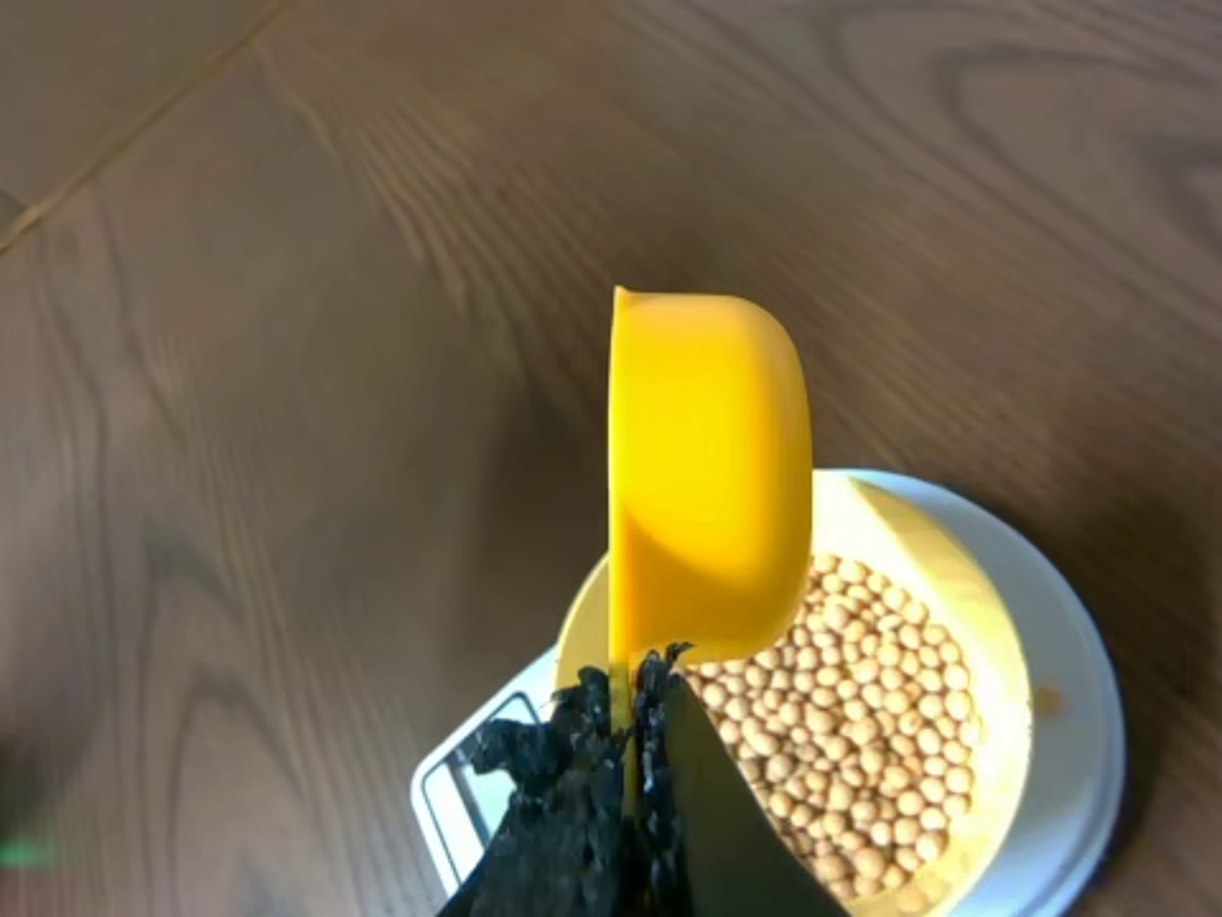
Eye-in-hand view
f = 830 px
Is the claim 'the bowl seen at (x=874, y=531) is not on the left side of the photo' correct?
yes

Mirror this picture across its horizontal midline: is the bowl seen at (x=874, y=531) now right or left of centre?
right

